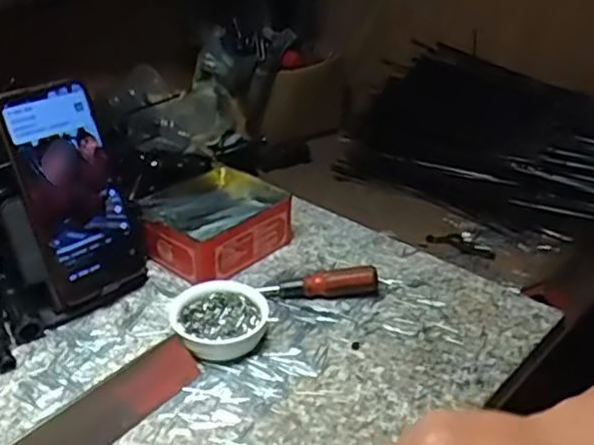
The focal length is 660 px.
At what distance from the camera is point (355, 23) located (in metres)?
0.97

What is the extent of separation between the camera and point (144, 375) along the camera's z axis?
45.0 cm

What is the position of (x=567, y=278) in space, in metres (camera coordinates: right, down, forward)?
(0.242, 0.051, 0.598)

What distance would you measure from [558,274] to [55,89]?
465 mm

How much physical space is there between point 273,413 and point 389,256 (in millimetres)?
222

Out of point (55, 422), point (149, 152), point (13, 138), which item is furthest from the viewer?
point (149, 152)

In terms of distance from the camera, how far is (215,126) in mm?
886

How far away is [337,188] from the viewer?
825mm

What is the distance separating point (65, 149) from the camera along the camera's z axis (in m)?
0.51

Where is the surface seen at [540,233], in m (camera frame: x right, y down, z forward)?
(0.249, 0.012, 0.682)

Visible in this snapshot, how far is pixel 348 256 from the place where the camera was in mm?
616

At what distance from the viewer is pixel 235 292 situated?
520mm

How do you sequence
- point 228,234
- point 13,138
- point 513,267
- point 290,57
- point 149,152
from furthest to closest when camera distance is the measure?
point 290,57
point 149,152
point 513,267
point 228,234
point 13,138

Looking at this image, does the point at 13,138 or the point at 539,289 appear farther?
the point at 539,289

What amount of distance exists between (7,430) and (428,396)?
0.931ft

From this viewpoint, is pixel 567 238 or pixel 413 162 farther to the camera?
pixel 413 162

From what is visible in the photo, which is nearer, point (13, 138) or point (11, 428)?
point (11, 428)

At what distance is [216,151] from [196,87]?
117mm

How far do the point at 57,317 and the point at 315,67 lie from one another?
0.55 meters

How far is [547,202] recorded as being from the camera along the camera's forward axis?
0.70 meters

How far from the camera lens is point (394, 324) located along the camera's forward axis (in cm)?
52.6

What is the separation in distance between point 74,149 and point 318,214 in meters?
0.27

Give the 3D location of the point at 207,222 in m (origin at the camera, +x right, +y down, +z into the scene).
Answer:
(-0.083, 0.000, 0.601)
